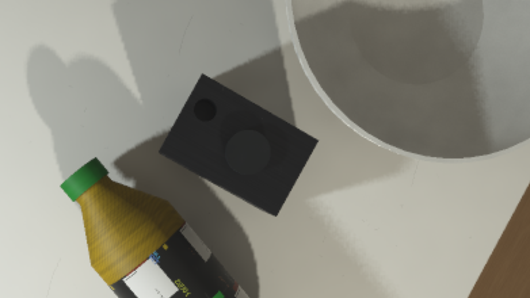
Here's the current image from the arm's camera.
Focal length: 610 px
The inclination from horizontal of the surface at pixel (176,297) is 0 degrees.
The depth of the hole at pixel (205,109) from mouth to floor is 1.9 centimetres.
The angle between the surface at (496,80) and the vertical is 55 degrees.
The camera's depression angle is 80 degrees.
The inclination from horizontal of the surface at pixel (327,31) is 35 degrees.
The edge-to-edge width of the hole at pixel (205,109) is 1.4 centimetres.
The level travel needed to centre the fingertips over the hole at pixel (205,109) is 8.8 centimetres.
